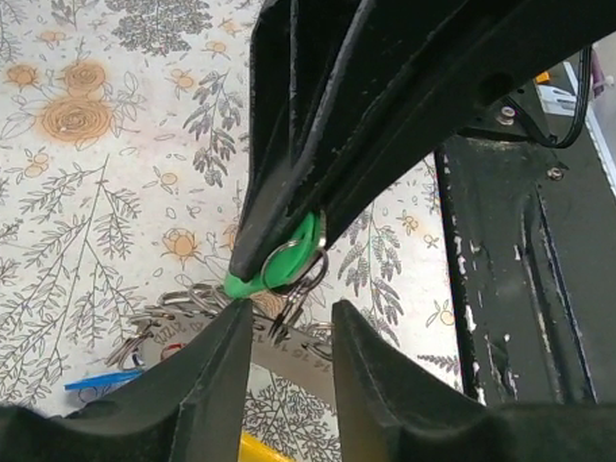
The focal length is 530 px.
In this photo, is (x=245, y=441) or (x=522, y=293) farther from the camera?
(x=522, y=293)

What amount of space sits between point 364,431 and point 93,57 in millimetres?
361

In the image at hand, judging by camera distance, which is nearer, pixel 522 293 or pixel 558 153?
pixel 522 293

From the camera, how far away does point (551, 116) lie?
15.53 inches

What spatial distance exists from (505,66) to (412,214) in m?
0.213

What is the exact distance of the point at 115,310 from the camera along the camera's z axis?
256 mm

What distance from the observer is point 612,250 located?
0.324 metres

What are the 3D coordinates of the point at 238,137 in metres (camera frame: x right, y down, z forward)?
(-0.045, -0.060, 0.340)

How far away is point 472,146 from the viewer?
1.198 feet

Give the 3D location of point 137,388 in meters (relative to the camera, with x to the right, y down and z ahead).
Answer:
(-0.028, 0.026, 0.084)

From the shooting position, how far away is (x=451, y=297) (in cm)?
29.1

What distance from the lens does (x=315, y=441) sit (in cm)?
23.4

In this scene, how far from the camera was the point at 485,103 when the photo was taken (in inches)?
4.76

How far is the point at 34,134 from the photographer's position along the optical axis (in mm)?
315

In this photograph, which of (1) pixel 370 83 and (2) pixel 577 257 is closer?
(1) pixel 370 83

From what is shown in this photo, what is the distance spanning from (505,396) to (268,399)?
0.389 feet

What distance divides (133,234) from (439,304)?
6.74 inches

